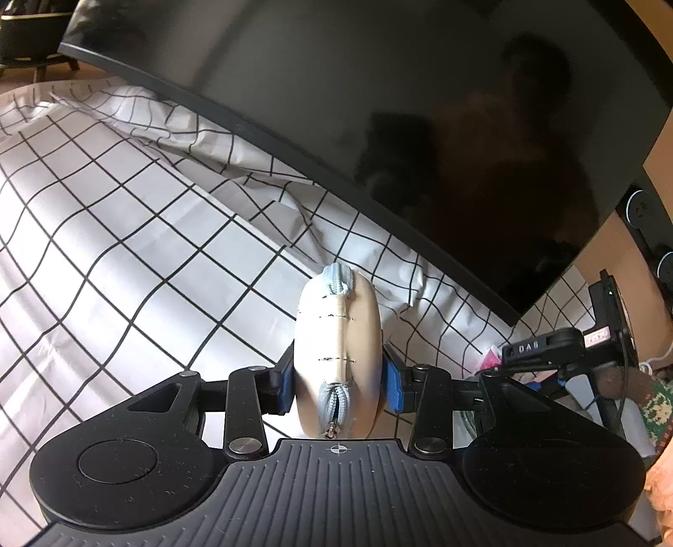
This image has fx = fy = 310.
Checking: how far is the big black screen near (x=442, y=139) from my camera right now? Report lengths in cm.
24.4
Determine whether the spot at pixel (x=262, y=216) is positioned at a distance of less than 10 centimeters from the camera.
no
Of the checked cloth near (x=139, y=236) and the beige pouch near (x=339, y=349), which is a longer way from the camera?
checked cloth
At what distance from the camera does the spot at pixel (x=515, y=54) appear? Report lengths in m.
0.190
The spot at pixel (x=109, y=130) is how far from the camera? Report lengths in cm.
21.7
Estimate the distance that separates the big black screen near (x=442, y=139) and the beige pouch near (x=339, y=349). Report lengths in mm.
215
